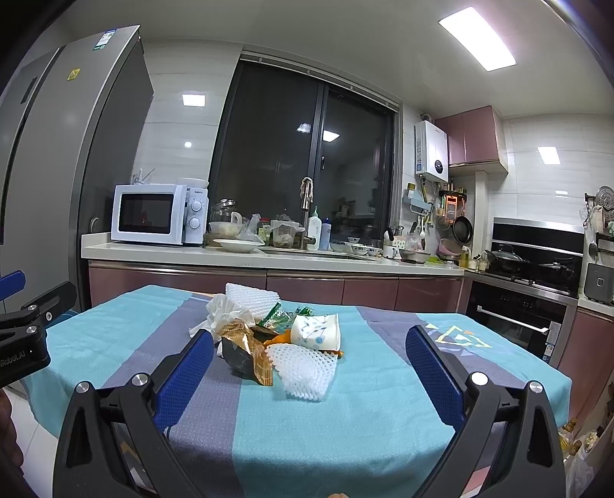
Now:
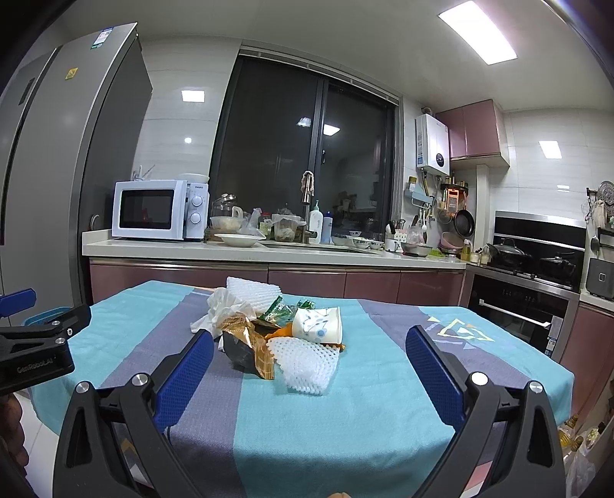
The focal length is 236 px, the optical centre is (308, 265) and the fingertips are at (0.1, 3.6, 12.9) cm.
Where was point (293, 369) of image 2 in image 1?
[292, 375]
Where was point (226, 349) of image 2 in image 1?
[225, 355]
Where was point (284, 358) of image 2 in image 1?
[282, 364]
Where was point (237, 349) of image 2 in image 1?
[236, 355]
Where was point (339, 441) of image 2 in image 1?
[338, 444]
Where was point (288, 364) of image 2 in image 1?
[287, 370]
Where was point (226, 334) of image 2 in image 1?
[225, 340]
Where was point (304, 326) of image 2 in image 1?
[302, 333]
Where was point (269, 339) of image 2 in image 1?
[268, 345]
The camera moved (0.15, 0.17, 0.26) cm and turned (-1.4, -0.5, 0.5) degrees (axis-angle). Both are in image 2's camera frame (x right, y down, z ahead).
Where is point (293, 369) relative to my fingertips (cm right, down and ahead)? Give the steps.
Same point in image 1: (292, 375)
Lens distortion: small
Corrected for the turn = (292, 375) rotated by (1.4, 0.5, -0.5) degrees = (295, 368)
Disparity in x = 295 - 293 = 2 px, too small to triangulate
Depth: about 24.3 cm
Right of the camera: about -1.6 cm
Down from the camera: about 11.6 cm
From the fingertips = (right, down, depth) - fingertips = (-1.6, 11.6, 24.3) - (0.1, 3.6, 12.9) = (-1.7, 8.0, 11.4) cm
Between the fingers? no
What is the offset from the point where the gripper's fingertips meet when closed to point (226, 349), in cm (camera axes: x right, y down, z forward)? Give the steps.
Same point in image 1: (225, 355)
Lens distortion: too large to triangulate
Depth: about 25.2 cm
Right of the camera: about -9.5 cm
Down from the camera: about 9.9 cm
From the fingertips = (right, down, depth) - fingertips = (-9.5, 9.9, 25.2) - (0.1, 3.6, 12.9) = (-9.6, 6.3, 12.3) cm
Between the fingers? no
